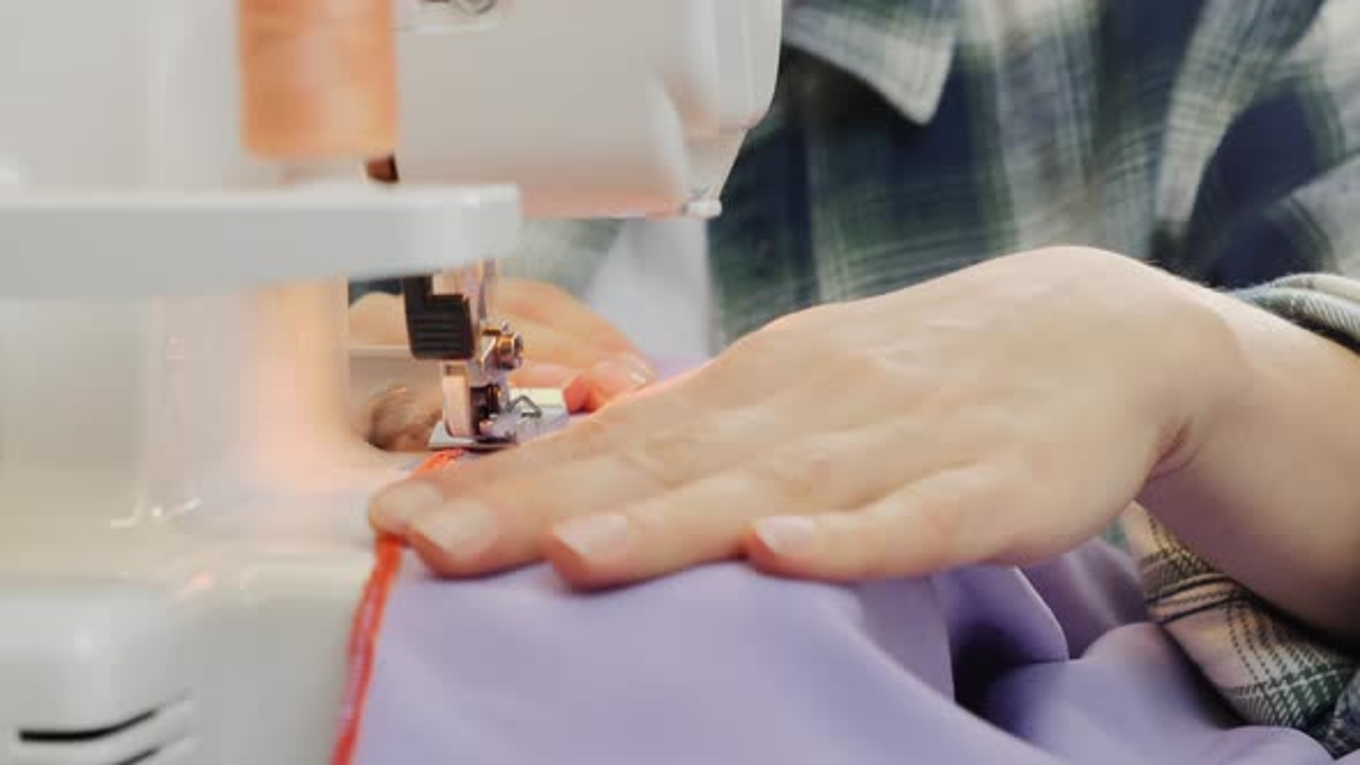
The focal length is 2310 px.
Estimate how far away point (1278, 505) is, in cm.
44.3
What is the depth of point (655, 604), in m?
0.36
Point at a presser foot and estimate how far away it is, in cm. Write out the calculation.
Position in the image: (510, 422)
Edge pixels: (429, 448), (565, 404)
Apparent size = √((565 - 429)² + (448 - 404)²) = 143 px
Physical size ≈ 2.9 cm
Distance = focal length · physical size / apparent size = 2310 · 2.9 / 143 = 46.8 cm
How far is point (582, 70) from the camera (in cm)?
42.6
